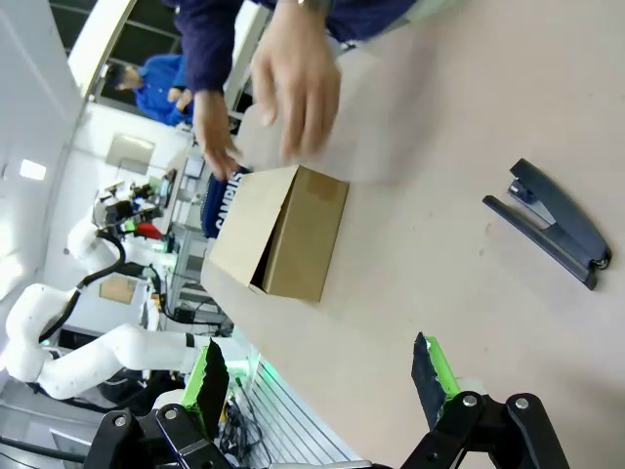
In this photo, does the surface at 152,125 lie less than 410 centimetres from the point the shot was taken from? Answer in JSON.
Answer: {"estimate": false}
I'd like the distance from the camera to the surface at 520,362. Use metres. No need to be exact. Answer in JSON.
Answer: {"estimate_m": 0.25}
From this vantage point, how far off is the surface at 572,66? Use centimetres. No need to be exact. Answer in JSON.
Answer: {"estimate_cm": 24}
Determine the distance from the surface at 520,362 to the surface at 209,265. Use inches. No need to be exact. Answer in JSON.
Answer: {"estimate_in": 39}
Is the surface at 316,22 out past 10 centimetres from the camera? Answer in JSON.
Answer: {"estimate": true}
